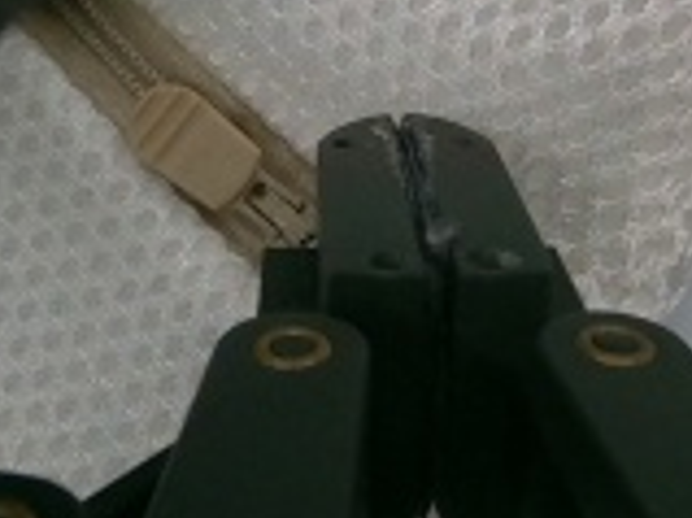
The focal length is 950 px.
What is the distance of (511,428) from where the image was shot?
0.074 m

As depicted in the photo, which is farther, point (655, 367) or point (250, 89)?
point (250, 89)

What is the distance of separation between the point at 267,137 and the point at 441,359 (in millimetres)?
45

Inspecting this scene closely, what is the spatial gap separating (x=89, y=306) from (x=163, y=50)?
0.033 m

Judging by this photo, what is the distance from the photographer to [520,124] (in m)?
0.097

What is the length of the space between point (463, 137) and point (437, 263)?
20 millimetres

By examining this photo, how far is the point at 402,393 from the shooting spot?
0.243 feet

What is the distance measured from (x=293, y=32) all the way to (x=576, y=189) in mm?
40

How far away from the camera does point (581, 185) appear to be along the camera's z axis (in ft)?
0.314

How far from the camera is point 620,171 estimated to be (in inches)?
3.76

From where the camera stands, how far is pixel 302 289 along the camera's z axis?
0.082 meters

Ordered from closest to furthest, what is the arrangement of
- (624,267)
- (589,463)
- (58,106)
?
1. (589,463)
2. (624,267)
3. (58,106)

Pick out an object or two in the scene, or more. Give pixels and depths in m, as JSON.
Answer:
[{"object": "zipper slider", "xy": [189, 145], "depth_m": 0.112}]

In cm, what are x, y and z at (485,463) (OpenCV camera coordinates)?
(1.1, 1.6, 7.5)

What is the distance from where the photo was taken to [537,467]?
2.81 inches

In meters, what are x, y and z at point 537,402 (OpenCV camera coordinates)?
(0.014, 0.010, 0.068)

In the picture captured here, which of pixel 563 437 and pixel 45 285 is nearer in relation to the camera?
pixel 563 437

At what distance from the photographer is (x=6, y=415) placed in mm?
103
